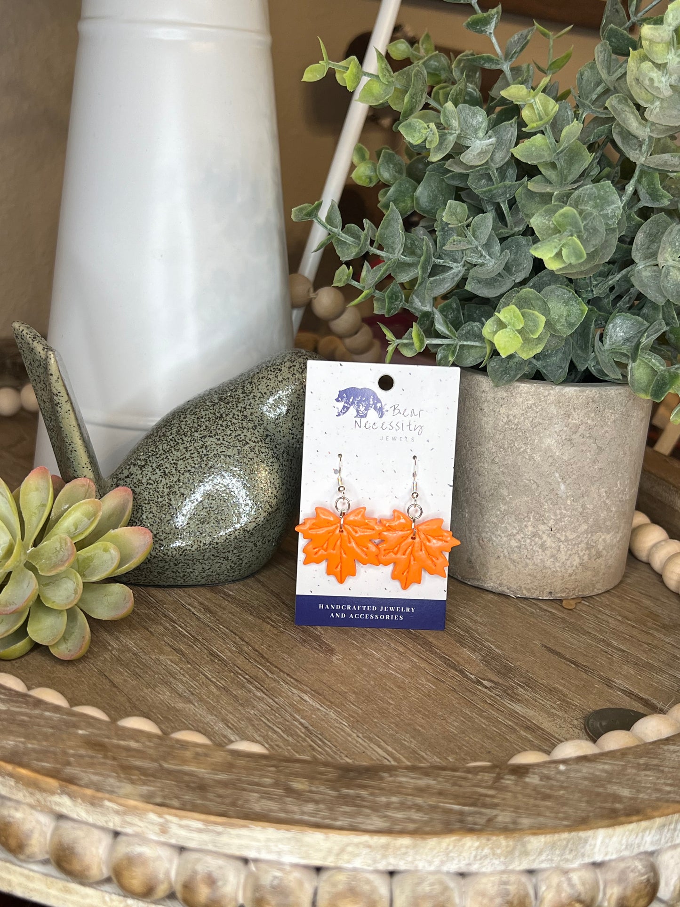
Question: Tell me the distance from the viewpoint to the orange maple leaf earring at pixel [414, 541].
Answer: Somewhere near 46.5 centimeters.

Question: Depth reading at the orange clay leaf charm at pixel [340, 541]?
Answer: 46.5 centimeters.

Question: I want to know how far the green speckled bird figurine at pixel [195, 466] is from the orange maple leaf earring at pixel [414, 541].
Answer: I get 8.0 centimeters.

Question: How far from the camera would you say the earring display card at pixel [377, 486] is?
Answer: 47.0 centimeters or so.

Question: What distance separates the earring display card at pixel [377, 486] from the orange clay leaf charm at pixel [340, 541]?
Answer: Straight line: 2.3 centimeters.

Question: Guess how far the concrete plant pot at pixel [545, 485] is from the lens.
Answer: It's roughly 48.0 centimeters from the lens.

